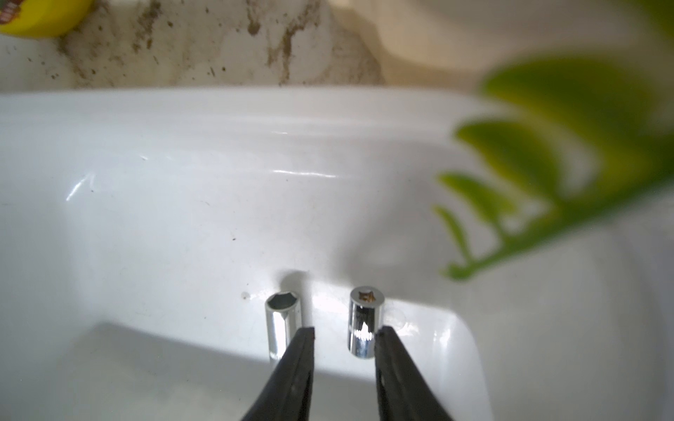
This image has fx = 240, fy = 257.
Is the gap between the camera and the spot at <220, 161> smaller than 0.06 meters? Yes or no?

no

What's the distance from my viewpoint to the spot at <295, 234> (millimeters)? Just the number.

111

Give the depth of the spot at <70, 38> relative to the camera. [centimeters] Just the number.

10.3

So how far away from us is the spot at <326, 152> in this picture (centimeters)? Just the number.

9.9

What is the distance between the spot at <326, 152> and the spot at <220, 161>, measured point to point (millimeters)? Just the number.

50

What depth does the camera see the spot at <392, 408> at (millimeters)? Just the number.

62

